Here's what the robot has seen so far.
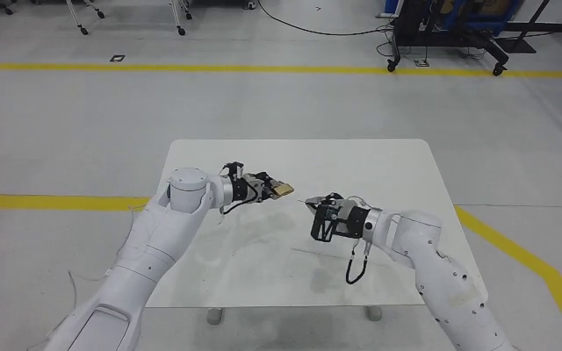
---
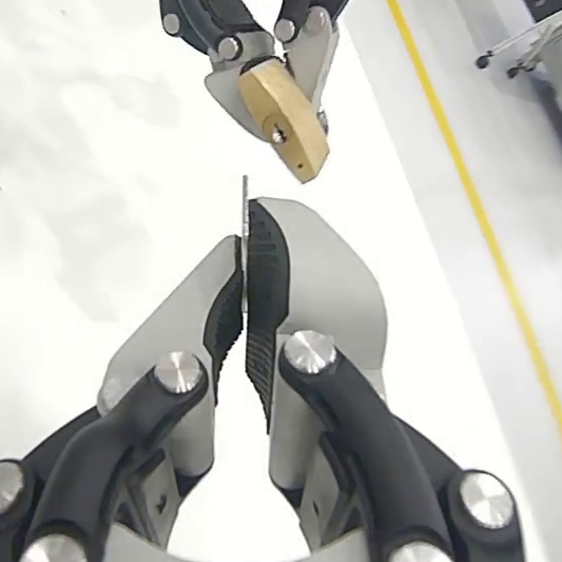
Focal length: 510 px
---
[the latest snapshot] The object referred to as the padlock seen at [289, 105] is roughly 5 centimetres long.
